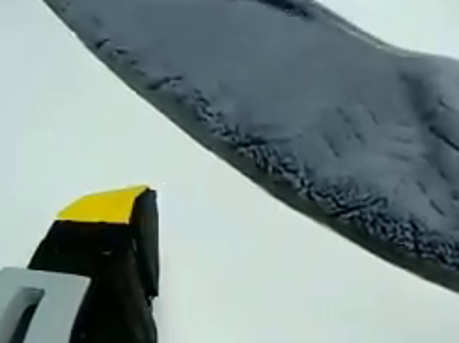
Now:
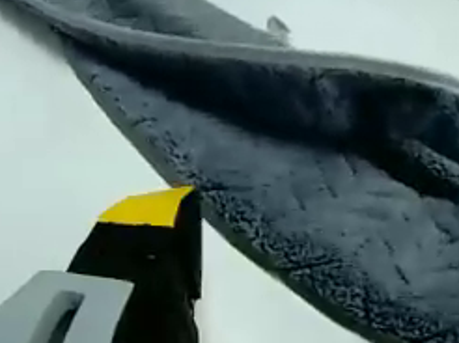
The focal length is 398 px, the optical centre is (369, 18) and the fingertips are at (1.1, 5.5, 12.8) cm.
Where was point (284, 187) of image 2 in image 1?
[316, 136]
